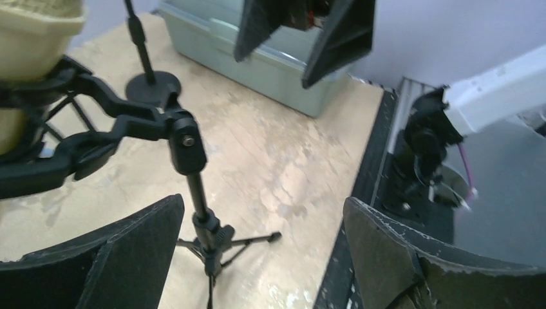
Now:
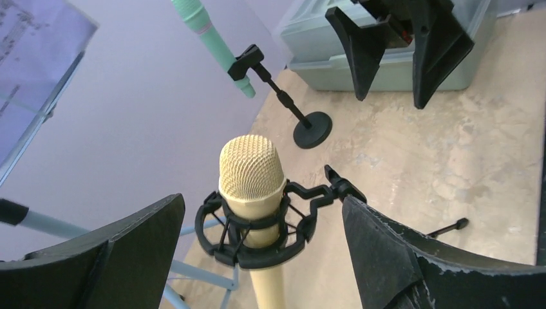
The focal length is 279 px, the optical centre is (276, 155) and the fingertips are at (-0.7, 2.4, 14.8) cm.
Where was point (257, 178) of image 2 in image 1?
out of view
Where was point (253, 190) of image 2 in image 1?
out of view
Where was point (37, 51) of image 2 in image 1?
out of view
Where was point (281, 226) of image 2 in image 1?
[30, 121]
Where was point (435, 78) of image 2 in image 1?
[330, 63]
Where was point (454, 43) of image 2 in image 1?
[361, 34]
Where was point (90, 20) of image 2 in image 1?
out of view
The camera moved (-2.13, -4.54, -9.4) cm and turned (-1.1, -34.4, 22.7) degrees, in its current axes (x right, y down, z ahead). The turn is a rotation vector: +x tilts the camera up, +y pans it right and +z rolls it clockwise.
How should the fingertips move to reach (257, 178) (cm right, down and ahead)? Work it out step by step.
Same point in image 1: out of view, so can't triangulate
Depth by eye: about 18.8 cm
Right of the camera = (x - centre x) * depth / focal length = (257 - 276) * 18.8 / 279 = -1.3 cm
Down from the camera = (y - centre y) * depth / focal length = (178 - 155) * 18.8 / 279 = 1.5 cm
Offset = (right, down, depth) - fingertips = (-1.3, 1.5, 18.8) - (-0.7, 2.4, 14.8) = (-0.6, -0.9, 4.0) cm
Between the fingers? no
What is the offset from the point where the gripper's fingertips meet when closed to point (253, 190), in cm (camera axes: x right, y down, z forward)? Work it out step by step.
Same point in image 1: out of view, so can't triangulate
Depth by eye: about 19.0 cm
Right of the camera = (x - centre x) * depth / focal length = (253 - 276) * 19.0 / 279 = -1.6 cm
Down from the camera = (y - centre y) * depth / focal length = (190 - 155) * 19.0 / 279 = 2.4 cm
Offset = (right, down, depth) - fingertips = (-1.6, 2.4, 19.0) - (-0.7, 2.4, 14.8) = (-0.9, 0.0, 4.2) cm
Between the fingers? no
